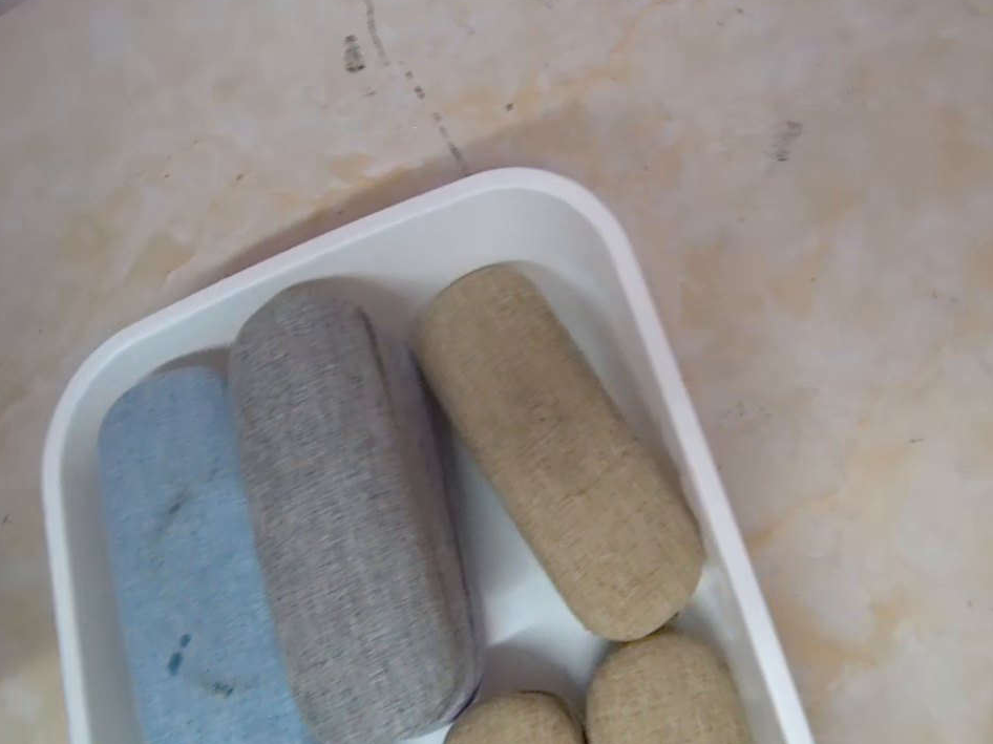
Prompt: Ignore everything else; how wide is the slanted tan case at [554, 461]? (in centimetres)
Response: 6.0

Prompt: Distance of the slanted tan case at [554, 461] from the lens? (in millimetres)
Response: 288

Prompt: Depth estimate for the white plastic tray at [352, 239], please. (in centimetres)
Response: 28.1

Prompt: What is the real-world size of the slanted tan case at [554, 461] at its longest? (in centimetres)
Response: 16.4

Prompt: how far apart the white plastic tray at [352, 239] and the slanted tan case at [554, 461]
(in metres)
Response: 0.115

